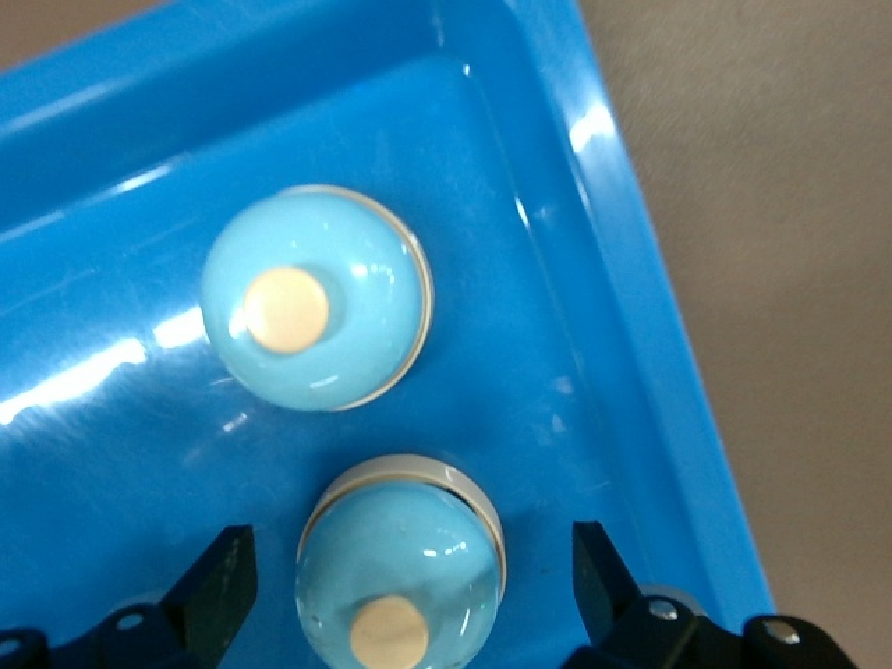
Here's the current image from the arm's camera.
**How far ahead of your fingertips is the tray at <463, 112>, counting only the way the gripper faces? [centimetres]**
approximately 0.6 cm

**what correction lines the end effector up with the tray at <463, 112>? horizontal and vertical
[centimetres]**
right 1.5 cm / up 12.5 cm

